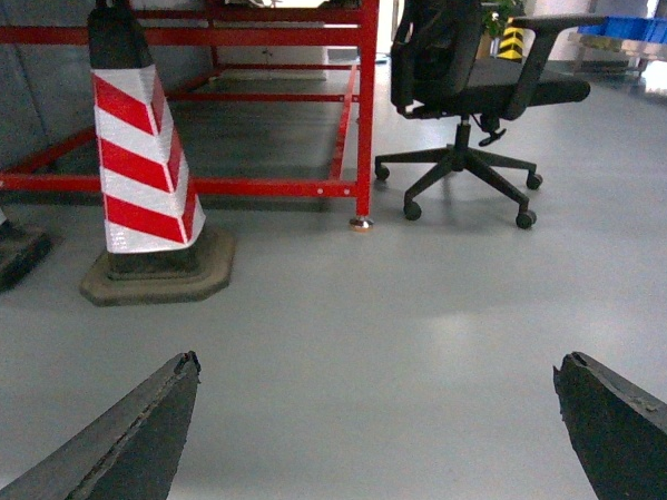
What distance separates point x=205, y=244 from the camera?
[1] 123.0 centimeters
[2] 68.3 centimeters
1

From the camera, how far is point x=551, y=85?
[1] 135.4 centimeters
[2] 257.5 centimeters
1

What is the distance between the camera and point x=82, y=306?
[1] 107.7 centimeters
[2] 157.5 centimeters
1

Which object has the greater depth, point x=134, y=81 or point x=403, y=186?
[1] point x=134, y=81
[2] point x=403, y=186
2

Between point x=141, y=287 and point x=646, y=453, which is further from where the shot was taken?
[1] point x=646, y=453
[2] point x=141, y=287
2

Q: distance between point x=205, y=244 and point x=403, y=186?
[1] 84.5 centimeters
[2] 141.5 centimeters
1

